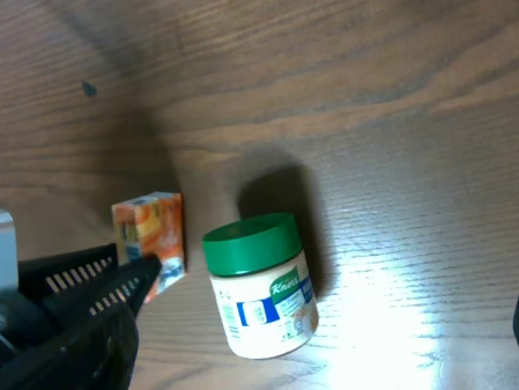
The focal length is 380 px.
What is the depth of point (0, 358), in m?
0.187
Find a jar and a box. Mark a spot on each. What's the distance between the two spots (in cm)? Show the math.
Jar: pixel (253, 251), depth ≈ 23.1 cm
Box: pixel (148, 215), depth ≈ 27.5 cm
Difference in the image plane ≈ 8.7 cm
Depth difference = 27.5 - 23.1 = 4.4 cm
Distance = √(difference in the image plane² + depth difference²) = √(8.7² + 4.4²) = 9.7 cm
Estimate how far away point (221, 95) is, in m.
0.282
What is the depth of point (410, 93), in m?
0.244
